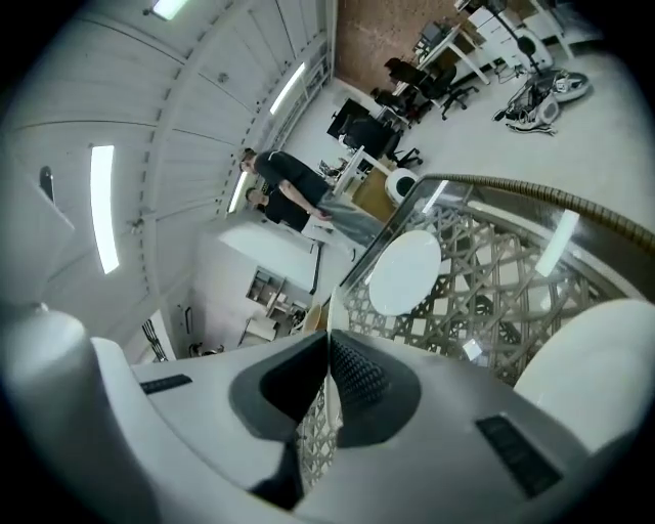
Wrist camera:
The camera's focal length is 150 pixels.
Could you estimate how far the surface at [433, 285] is from the camera? Tell me briefly. -> The surface at [433, 285] is at a depth of 19 cm.
At what distance from the camera does the surface at [244, 329] appear? Answer in a sentence. -> The camera is separated from the surface at [244, 329] by 389 cm.
what is distance of the surface at [236, 176] to the camera
Answer in a sentence. -> From the viewpoint of this photo, the surface at [236, 176] is 292 cm away.
I need to know which is nearer the camera, the surface at [284, 275] or the surface at [401, 180]. Answer in a sentence. -> Between the surface at [284, 275] and the surface at [401, 180], the one more in the foreground is the surface at [401, 180].
How far does the surface at [420, 158] lie from the point of view of this shot? Answer in a sentence. -> From the viewpoint of this photo, the surface at [420, 158] is 177 cm away.
